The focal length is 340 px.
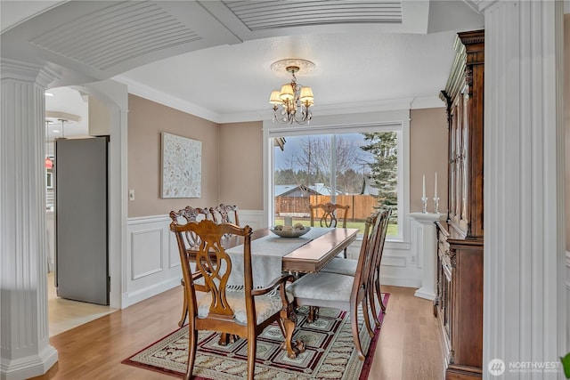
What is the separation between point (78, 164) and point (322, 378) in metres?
3.43

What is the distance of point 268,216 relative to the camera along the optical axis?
17.1ft

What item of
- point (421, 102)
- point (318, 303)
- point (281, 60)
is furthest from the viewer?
point (421, 102)

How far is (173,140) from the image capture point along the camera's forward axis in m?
4.39

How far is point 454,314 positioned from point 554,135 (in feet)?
4.59

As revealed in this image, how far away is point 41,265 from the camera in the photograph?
2.41 metres

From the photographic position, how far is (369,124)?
184 inches

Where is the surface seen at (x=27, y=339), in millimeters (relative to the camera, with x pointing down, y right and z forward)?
(1001, -1725, 2293)

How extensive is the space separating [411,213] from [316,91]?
190 centimetres

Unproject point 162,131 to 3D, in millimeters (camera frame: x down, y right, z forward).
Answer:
(-734, -1529, 4277)

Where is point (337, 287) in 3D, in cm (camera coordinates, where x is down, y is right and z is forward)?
(74, 39, 260)

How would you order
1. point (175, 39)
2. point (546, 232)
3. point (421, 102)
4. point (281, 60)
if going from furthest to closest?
point (421, 102) → point (281, 60) → point (175, 39) → point (546, 232)

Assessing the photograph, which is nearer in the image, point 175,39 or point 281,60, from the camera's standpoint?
point 175,39

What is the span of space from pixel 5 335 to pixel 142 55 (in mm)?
2034

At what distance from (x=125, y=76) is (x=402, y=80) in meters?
2.92

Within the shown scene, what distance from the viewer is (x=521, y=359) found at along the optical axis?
3.92ft

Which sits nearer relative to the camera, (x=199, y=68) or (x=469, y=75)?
(x=469, y=75)

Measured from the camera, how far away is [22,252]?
7.54ft

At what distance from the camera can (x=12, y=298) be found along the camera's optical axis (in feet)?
7.43

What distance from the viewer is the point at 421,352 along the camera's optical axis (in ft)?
8.50

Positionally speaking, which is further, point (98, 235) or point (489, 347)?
point (98, 235)

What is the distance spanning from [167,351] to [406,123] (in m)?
3.75

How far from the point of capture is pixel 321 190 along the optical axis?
198 inches
